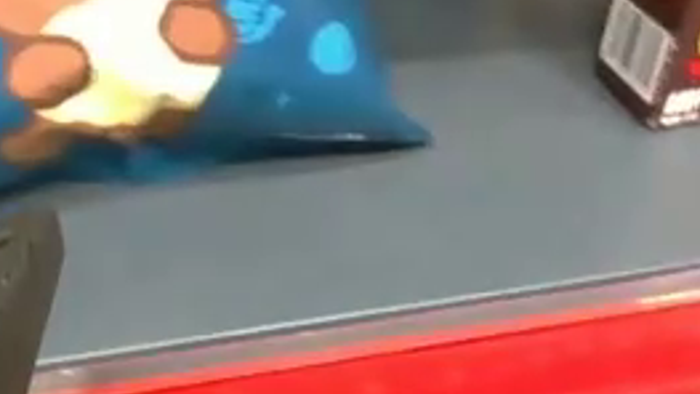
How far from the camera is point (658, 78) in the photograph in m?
0.317

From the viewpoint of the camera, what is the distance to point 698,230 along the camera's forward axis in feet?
0.938

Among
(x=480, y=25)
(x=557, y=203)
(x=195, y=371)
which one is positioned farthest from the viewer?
(x=480, y=25)

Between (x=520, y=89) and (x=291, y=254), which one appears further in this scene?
(x=520, y=89)

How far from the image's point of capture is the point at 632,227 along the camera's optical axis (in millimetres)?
285

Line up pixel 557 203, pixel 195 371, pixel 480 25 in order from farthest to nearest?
pixel 480 25
pixel 557 203
pixel 195 371

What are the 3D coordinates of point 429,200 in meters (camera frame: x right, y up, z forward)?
(0.027, -0.002, 0.292)

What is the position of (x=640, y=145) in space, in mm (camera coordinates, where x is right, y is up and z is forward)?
(106, 18, 321)

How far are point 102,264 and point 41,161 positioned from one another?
0.037 meters

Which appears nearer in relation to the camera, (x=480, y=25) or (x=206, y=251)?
(x=206, y=251)

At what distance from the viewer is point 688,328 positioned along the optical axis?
0.273 m

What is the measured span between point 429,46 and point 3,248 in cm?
27.9

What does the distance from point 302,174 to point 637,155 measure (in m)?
0.121

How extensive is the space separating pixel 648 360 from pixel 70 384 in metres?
0.174

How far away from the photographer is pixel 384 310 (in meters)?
0.253

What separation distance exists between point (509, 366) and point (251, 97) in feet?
0.368

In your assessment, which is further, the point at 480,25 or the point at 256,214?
the point at 480,25

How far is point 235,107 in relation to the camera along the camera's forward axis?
0.268 metres

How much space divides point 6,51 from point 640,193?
0.206 meters

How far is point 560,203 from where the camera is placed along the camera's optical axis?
293 mm

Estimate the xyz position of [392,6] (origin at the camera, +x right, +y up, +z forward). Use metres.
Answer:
(0.019, 0.084, 0.395)

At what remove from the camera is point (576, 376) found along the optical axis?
0.874 feet

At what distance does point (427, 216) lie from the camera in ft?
0.938
